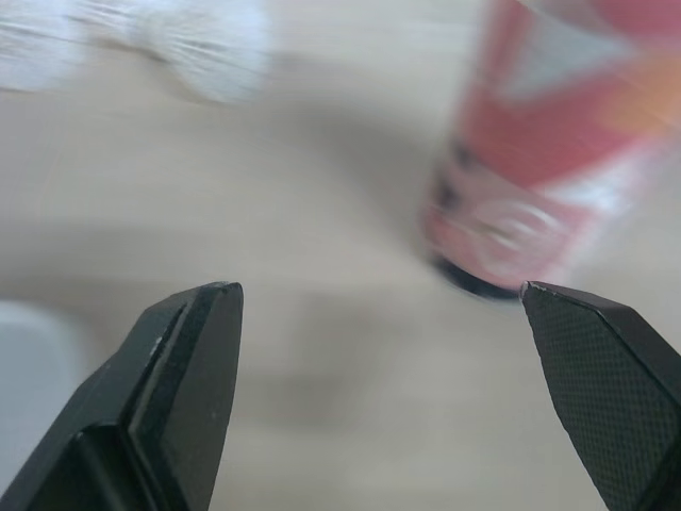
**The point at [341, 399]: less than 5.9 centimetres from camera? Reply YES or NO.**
NO

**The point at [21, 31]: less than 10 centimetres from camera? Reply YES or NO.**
NO

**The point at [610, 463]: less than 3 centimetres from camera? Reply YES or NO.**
NO

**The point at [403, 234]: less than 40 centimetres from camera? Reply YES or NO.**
YES

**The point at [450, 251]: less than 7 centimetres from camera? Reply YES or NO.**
NO

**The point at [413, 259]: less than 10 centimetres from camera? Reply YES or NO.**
NO

